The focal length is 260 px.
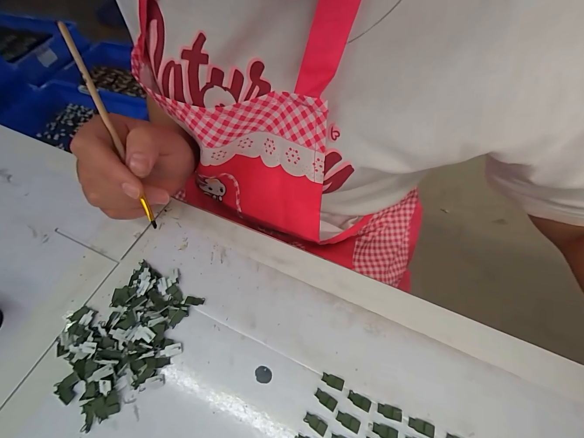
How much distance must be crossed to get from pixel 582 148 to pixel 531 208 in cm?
10.0

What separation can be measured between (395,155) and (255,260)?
0.136m

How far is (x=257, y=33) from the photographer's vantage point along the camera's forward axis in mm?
187

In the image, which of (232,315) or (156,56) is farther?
(156,56)

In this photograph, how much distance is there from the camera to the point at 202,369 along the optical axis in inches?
7.33

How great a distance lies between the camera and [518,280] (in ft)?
3.121

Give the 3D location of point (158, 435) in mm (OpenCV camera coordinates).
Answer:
(-85, 138, 169)

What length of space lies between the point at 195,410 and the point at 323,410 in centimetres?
8.4

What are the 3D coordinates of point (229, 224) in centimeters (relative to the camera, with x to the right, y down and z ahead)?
(-5.7, 0.5, 24.2)

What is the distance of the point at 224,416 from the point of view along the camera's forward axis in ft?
0.562

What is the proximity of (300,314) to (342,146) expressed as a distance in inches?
5.07

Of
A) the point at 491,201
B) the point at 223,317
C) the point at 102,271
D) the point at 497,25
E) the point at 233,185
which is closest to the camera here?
the point at 497,25

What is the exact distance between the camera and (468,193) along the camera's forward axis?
1158 mm

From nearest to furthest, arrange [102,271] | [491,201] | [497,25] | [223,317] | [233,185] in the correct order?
1. [497,25]
2. [223,317]
3. [102,271]
4. [233,185]
5. [491,201]

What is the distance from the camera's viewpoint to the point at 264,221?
0.279 metres

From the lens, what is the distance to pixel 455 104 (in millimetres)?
157

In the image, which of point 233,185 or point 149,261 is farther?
point 233,185

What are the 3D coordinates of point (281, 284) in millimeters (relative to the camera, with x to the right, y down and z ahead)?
(-9, 53, 214)

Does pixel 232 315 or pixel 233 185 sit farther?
pixel 233 185

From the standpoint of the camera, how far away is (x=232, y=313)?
8.04 inches

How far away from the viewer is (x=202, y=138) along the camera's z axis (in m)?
0.210

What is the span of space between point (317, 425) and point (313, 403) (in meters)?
0.011

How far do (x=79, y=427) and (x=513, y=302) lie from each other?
3.938 feet
